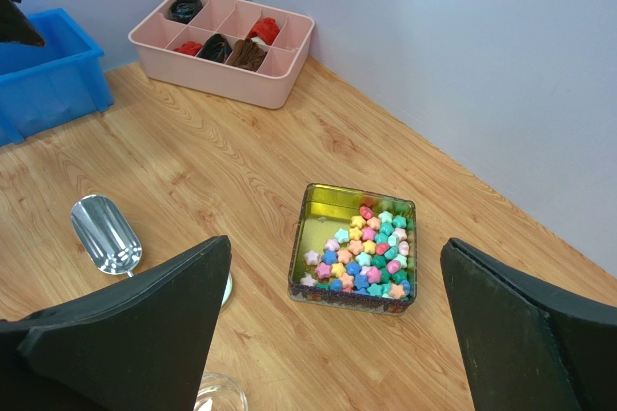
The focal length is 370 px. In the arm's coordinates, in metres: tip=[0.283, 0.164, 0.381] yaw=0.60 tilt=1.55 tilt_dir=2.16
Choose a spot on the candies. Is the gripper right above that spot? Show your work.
Candies: pixel (365, 253)
Going straight down, the gripper lands at: (286, 408)
Gap right in the picture ~ 0.101 m
Gap up in the picture ~ 0.206 m
Picture right, in the arm's axes = (cos(yaw), sin(yaw)) = (cos(0.60), sin(0.60)) = (0.825, 0.565)
Picture up, in the arm's axes = (-sin(yaw), cos(yaw)) = (-0.565, 0.825)
Move = gap right * picture right + gap up * picture up = 0.101 * (0.825, 0.565) + 0.206 * (-0.565, 0.825) = (-0.033, 0.227) m
Target = tip + move = (0.283, 0.164) + (-0.033, 0.227) = (0.250, 0.391) m
Length of the move = sqrt((-0.033)**2 + 0.227**2) = 0.229 m
Lined up (within 0.02 m)? 0.229 >= 0.02, so no
